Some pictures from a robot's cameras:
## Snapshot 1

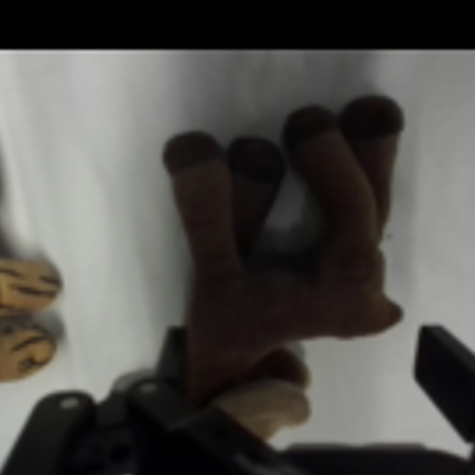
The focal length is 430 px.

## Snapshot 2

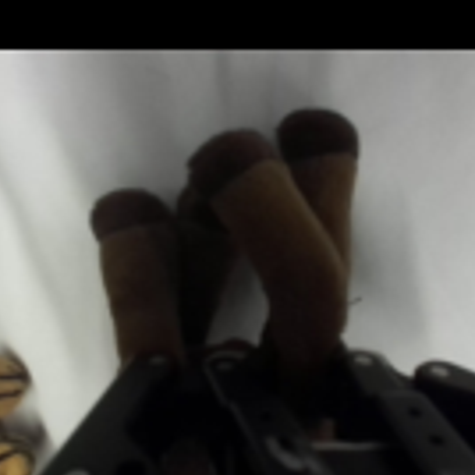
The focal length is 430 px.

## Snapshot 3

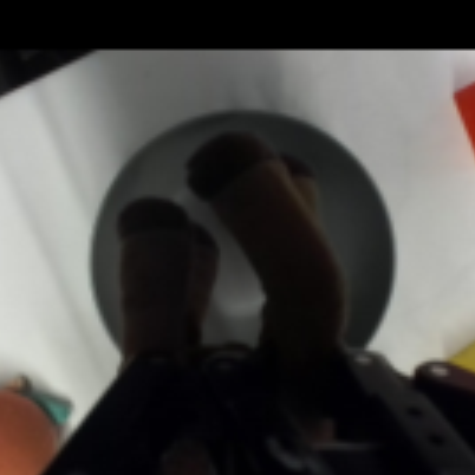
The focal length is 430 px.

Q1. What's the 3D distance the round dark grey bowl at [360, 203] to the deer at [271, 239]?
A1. 6.1 in.

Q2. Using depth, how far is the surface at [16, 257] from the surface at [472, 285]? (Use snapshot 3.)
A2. 13.0 in.

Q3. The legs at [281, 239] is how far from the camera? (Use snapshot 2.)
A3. 4.6 in.

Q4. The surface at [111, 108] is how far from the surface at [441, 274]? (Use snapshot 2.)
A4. 6.5 in.

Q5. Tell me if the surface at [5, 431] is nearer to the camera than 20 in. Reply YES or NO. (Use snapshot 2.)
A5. YES.

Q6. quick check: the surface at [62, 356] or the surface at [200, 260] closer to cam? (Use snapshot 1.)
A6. The surface at [200, 260].

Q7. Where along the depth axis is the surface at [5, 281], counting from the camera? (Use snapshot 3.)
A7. 12.1 in.

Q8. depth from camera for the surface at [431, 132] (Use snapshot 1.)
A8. 9.6 in.

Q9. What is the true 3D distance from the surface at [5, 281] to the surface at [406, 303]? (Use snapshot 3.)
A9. 11.5 in.

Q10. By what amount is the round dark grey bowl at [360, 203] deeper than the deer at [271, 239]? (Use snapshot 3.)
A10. 5.5 in.

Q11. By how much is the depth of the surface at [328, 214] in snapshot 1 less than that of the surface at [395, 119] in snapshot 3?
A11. 3.3 in.

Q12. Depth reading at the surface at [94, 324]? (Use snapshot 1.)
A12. 10.5 in.

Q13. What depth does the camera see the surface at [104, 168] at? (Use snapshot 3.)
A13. 11.9 in.

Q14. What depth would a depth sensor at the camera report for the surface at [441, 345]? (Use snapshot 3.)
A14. 12.4 in.

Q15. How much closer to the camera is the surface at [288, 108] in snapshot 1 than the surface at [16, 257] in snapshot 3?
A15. 2.5 in.

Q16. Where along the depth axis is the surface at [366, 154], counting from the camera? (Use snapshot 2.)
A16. 7.6 in.

